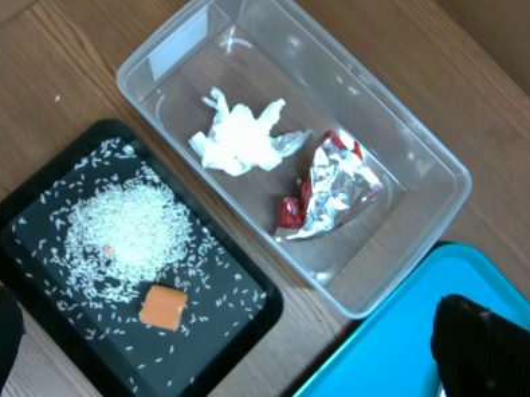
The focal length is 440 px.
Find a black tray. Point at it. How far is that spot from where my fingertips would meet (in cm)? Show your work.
Where the fingertips would meet: pixel (223, 311), depth ≈ 9.5 cm
Black tray: pixel (187, 357), depth ≈ 44.6 cm
Ahead = object depth - fingertip depth = 44.6 - 9.5 = 35.1 cm
Right of the fingertips ≈ -4.1 cm
Down from the fingertips ≈ 17.2 cm
Straight-line distance = √(ahead² + right² + down²) = √(35.1² + (-4.1)² + 17.2²) = 39.3 cm
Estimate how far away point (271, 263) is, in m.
0.476
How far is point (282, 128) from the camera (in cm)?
50.8
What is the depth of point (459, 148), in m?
0.529
